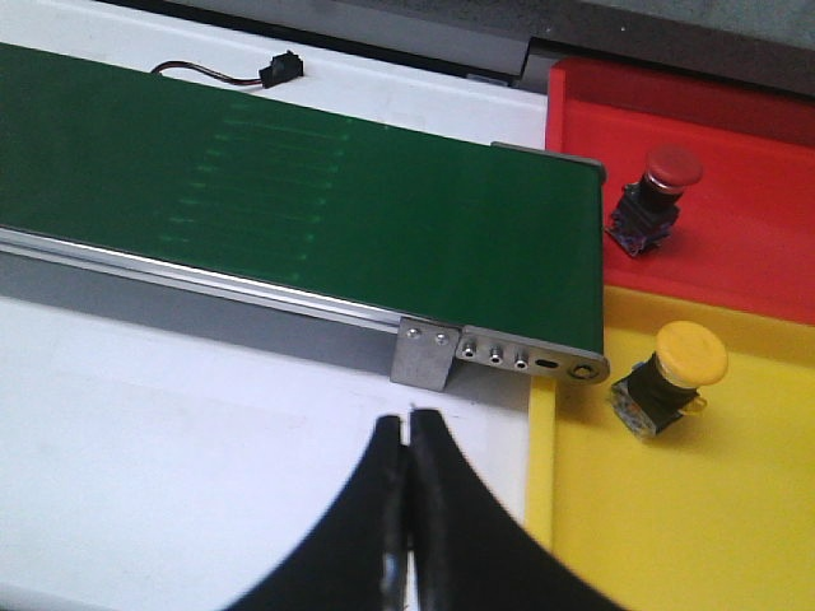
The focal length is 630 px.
Along where the gripper points, the separation between its tips and the red button at pixel 656,191 is 32.3cm.
Relative to where the gripper currently aims, the yellow tray at pixel 675,511 lies 14.8cm right and 16.9cm down.
The lateral move that lines the hand up with the red button at pixel 656,191 is 16.4cm right.
Along the tool axis, the yellow tray at pixel 675,511 sits beyond the tool tip by 19.2cm.
